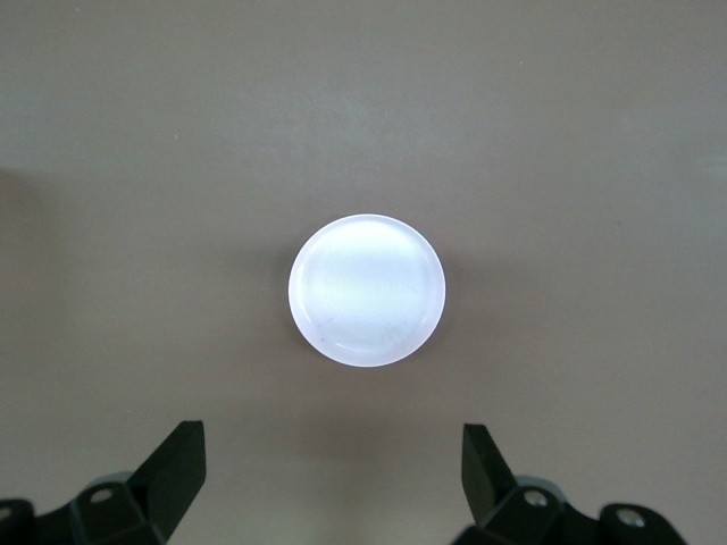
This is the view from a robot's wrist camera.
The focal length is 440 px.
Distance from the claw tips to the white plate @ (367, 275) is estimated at 14 inches.
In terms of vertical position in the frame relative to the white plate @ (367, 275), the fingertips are further down.
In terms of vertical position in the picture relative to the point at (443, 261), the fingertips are further down.
